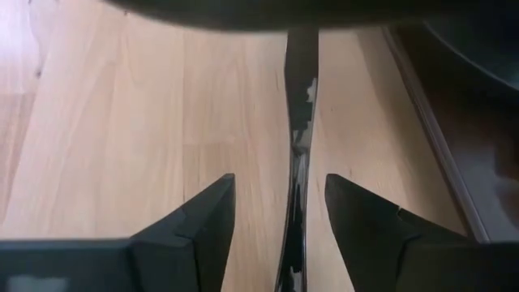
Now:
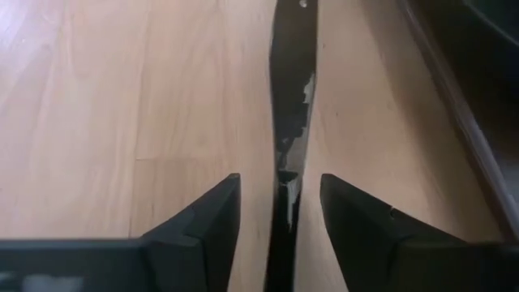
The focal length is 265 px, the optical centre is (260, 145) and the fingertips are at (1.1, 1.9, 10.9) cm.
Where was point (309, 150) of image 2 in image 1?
[313, 138]
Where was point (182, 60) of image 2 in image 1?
[212, 70]
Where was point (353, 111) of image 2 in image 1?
[345, 108]
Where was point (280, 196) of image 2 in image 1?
[295, 167]
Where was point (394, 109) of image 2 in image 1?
[378, 109]
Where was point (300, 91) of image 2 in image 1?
[304, 92]
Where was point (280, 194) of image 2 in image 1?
[294, 165]
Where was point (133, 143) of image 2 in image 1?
[180, 133]
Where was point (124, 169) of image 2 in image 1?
[175, 152]
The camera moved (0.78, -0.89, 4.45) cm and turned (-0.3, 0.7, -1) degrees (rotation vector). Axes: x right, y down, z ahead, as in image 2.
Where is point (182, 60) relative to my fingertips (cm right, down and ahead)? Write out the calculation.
Match in image 1: (212, 70)
Lens distortion: small
With the camera's turn undone = (212, 70) rotated by (0.3, -0.7, 1) degrees = (210, 67)
Parallax in x = 210 - 182 = 28 px
Pixels from centre = 210 - 260 = -50 px
Depth = (focal length * move right - pixels from centre * move ahead) / parallax = (265 * 0.78 - (-50) * 4.45) / 28 = (206.7 - (-222.5)) / 28 = 429.2 / 28 = 15.3 cm
Right of the camera = (x - centre x) * depth / focal length = (182 - 260) * 15.3 / 265 = -4.5 cm
Down from the camera = (y - centre y) * depth / focal length = (60 - 145) * 15.3 / 265 = -4.9 cm
Offset = (right, down, depth) - fingertips = (-4.5, -4.9, 15.3) - (1.1, 1.9, 10.9) = (-5.6, -6.8, 4.4) cm
Would the fingertips close on that exact spot? no
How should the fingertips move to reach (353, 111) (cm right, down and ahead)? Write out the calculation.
Match in image 1: (345, 108)
Lens distortion: small, but the parallax is too slight for a reliable depth
Estimated depth ~ 14.7 cm
Right of the camera = (x - centre x) * depth / focal length = (353 - 260) * 14.7 / 265 = 5.2 cm
Down from the camera = (y - centre y) * depth / focal length = (111 - 145) * 14.7 / 265 = -1.9 cm
Offset = (right, down, depth) - fingertips = (5.2, -1.9, 14.7) - (1.1, 1.9, 10.9) = (4.1, -3.8, 3.8) cm
Would the fingertips close on that exact spot? no
